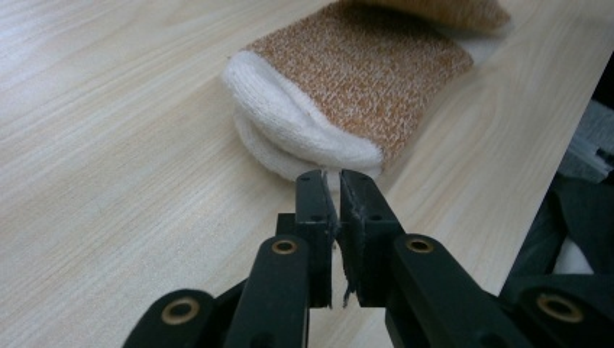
> What depth would a depth sensor at the camera report for the spot at (x=144, y=94)? A rough figure will do.
7 inches
> Report the depth value at the spot at (x=48, y=290). A rough figure will do.
5 inches
> Guess how far the spot at (x=133, y=65) is from the lens. A rough figure will do.
7 inches
> What's the range from the camera to the spot at (x=524, y=134)? A rough figure will do.
8 inches
> Along the camera's optical axis, how much farther is the spot at (x=511, y=109) than the spot at (x=235, y=229)? A rough figure will do.
3 inches
> Report the depth value at the spot at (x=526, y=212). A rough figure will do.
7 inches
> Report the point-to-point distance between the spot at (x=235, y=229) and the spot at (x=133, y=65). A rough figure will do.
4 inches
